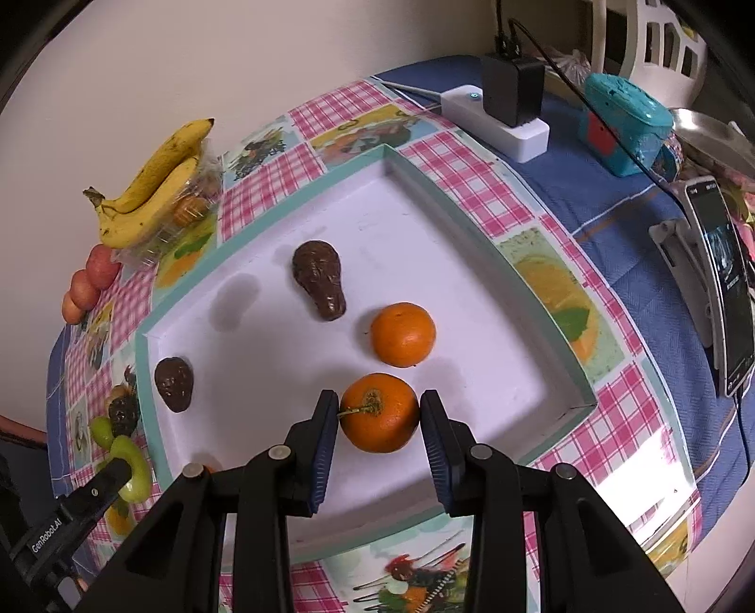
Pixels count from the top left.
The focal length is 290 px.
If x were measured rightward from the left edge, which of the power strip and the image centre would have the higher x, the centre or the object?
the object

If this photo were printed on thin paper and viewed through the back against a light, would the power strip appear to the left or right of the small orange near [402, 330]?
left

If paint floods the photo upward from the bottom, does the small orange near [402, 330] stay clear of it longer than the power strip?
no

If you spun the picture half a turn, which of the small orange near [402, 330] or the power strip would sit lower in the frame?
the power strip

